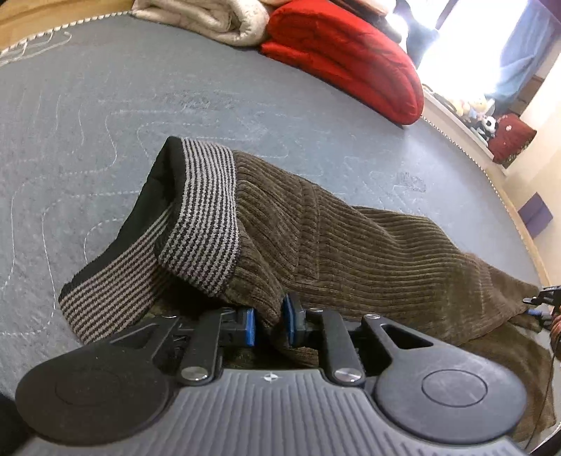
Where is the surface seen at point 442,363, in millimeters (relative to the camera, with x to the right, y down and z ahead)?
(48, 37, 58)

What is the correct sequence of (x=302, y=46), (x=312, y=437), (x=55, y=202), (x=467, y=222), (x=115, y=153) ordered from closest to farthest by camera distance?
(x=312, y=437) → (x=55, y=202) → (x=115, y=153) → (x=467, y=222) → (x=302, y=46)

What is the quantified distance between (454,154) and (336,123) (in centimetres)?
89.0

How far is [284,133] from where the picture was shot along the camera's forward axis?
1.328 ft

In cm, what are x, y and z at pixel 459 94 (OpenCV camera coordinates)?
(117.4, -89.4, 119.3)

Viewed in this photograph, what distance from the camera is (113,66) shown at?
352mm

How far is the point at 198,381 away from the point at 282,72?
767mm

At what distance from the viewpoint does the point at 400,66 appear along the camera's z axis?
2.100 feet

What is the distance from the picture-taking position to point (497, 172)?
1.23 meters

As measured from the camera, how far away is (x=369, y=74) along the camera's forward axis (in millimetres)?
692

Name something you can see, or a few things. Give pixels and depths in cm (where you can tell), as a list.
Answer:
- grey quilted mattress [140,122]: 28.2 cm
- folded red blanket [344,56]: 67.1 cm
- brown corduroy pants [350,245]
- striped black-and-grey waistband [203,210]
- cream blanket [210,21]: 62.3 cm

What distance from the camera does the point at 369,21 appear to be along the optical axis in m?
0.64

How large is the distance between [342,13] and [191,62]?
52.3 centimetres

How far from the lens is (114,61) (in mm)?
366

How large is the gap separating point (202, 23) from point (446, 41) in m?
1.57

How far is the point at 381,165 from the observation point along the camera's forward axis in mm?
488

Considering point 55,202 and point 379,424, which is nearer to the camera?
point 379,424

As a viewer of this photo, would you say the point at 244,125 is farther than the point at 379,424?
Yes
